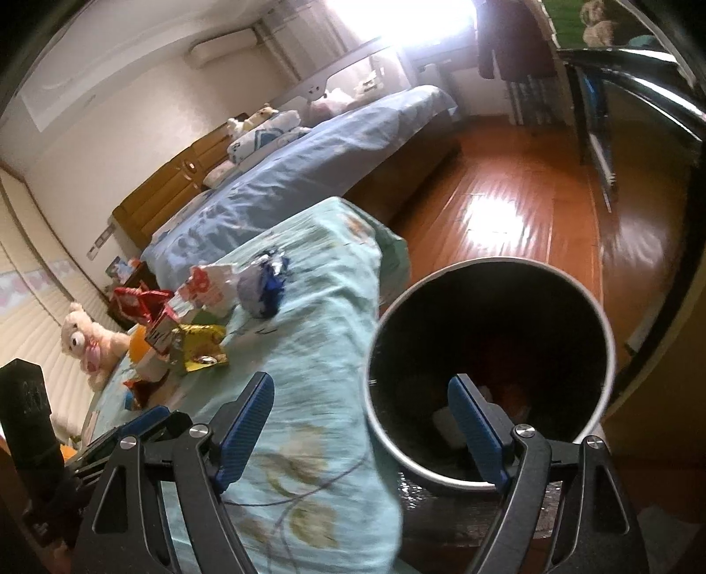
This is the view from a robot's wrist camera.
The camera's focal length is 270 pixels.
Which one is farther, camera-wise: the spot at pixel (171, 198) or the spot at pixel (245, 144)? the spot at pixel (171, 198)
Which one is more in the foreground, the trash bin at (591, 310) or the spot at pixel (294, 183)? the trash bin at (591, 310)
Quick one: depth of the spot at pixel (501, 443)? 0.07 m
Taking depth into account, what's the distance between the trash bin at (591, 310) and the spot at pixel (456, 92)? 2.60 m
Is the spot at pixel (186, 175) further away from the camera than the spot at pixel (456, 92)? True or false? true
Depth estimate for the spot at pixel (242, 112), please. 2.33 m
